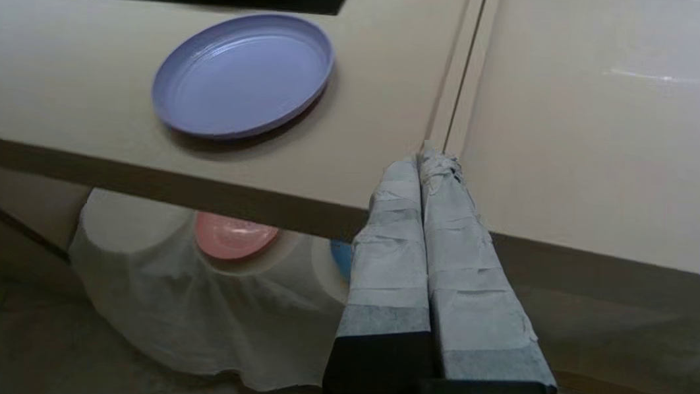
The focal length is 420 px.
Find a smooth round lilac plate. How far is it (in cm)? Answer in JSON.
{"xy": [242, 76], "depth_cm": 46.8}
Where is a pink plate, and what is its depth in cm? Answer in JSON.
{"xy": [231, 237], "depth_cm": 83.2}
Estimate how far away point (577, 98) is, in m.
0.41
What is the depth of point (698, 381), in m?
0.65
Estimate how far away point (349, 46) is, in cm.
48.1
